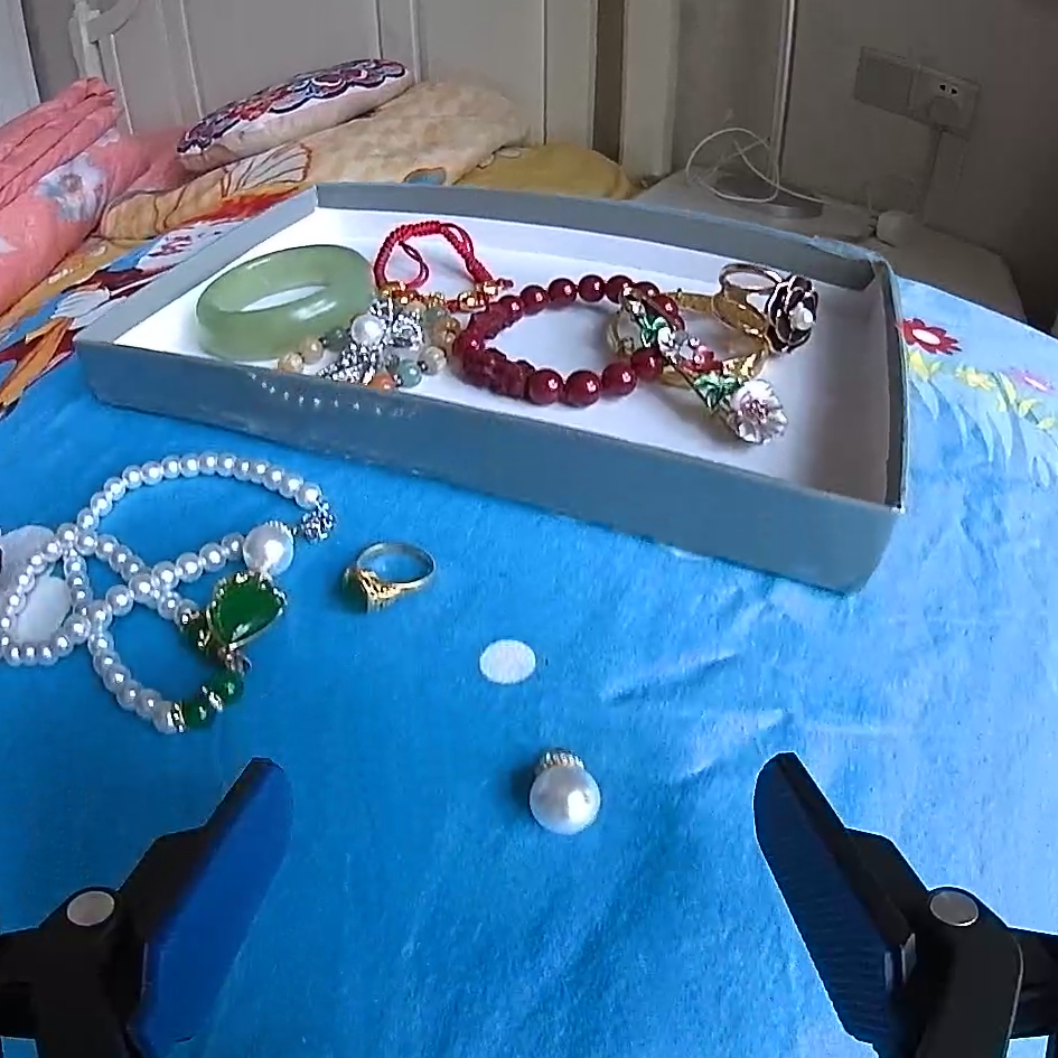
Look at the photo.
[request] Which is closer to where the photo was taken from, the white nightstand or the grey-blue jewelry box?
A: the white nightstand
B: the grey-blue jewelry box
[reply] B
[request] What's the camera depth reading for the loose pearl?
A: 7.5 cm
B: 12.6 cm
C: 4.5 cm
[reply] B
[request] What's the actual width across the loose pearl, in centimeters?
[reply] 1.4 cm
